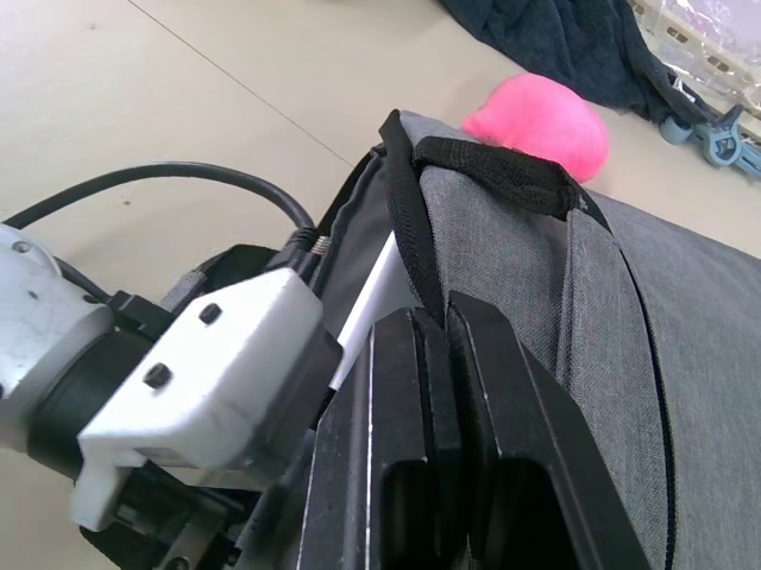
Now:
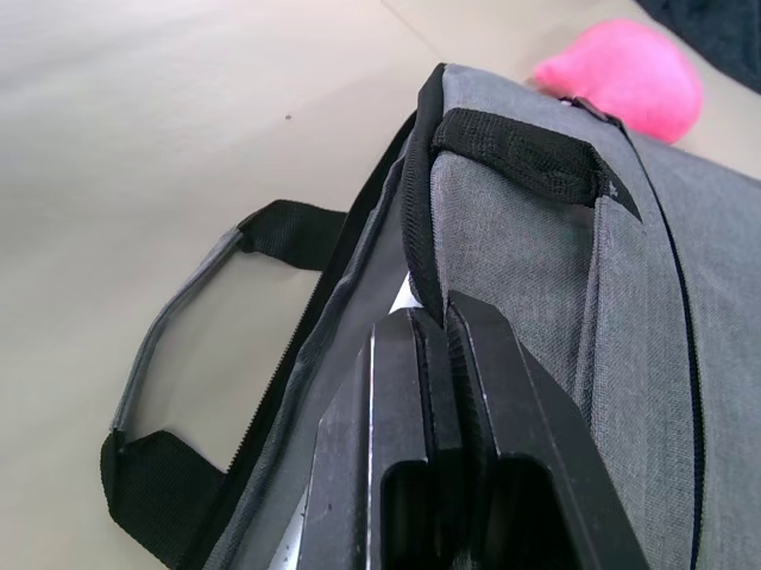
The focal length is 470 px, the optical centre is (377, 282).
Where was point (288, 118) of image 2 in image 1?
[126, 203]
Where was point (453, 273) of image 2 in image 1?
moved
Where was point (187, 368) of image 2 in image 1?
[44, 501]
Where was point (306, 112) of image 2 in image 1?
[145, 194]
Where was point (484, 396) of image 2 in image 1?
on the gripper
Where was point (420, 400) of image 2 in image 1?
on the gripper
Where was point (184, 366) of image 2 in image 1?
[41, 500]
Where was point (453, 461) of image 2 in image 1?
on the gripper
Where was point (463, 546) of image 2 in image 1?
on the gripper
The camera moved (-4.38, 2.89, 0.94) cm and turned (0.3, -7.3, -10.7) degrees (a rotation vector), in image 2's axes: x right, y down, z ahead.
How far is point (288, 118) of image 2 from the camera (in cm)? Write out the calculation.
Same point in image 1: (126, 203)
Lens distortion: small
Corrected for the turn = (126, 203) rotated by (-0.3, 7.3, 10.7) degrees = (216, 172)
Shift in x = 216 - 288 = -72 px
Pixels from centre = 216 - 377 = -161 px
Depth = (focal length × move right - pixels from centre × move ahead) / shift = (470 × (-4.38) - (-161) × 0.94) / (-72) = (-2058.6 - (-151.34)) / (-72) = -1907.26 / (-72) = 26.5 cm
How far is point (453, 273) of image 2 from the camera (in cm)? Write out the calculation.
Same point in image 1: it moved, so can't triangulate
Depth ≈ 11.0 cm
